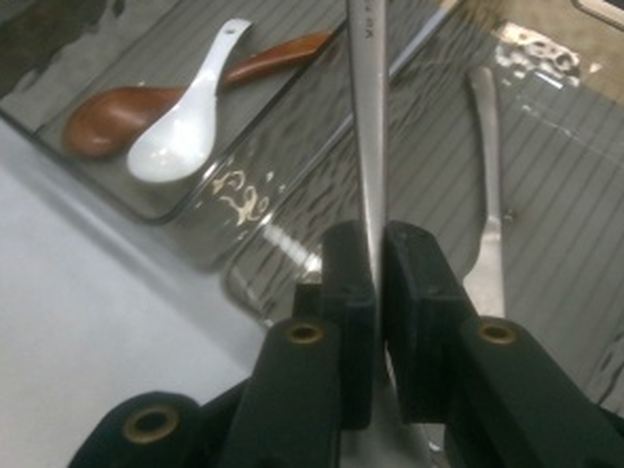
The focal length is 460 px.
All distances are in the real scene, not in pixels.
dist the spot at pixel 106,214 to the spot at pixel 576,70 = 300 millimeters.
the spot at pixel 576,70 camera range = 282 millimeters.
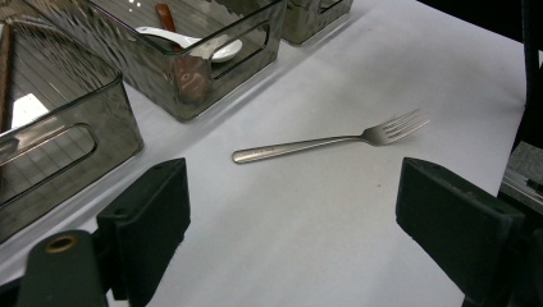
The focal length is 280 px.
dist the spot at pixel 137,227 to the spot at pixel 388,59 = 381 millimeters.
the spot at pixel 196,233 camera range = 203 millimeters.
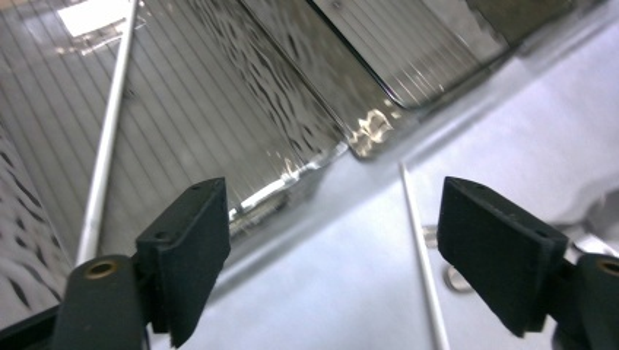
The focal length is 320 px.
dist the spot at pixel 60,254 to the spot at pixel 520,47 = 291 millimeters.
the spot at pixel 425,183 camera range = 229 millimeters.
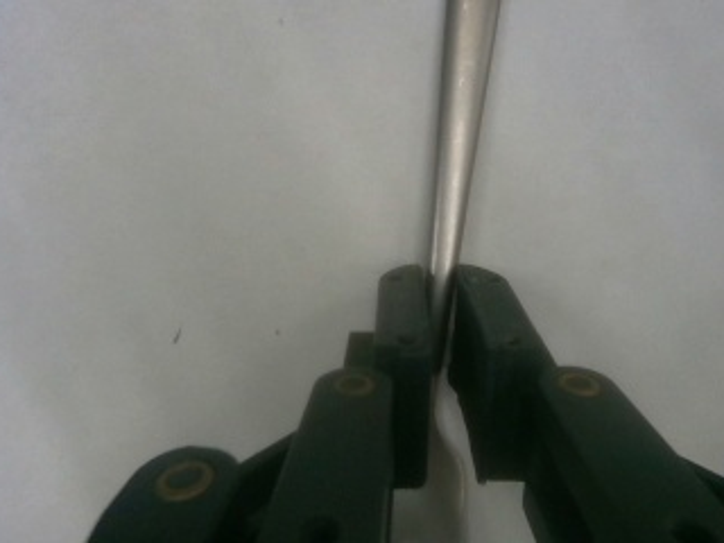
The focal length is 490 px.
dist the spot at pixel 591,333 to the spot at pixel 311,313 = 63 millimeters.
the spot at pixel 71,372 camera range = 118 millimeters.
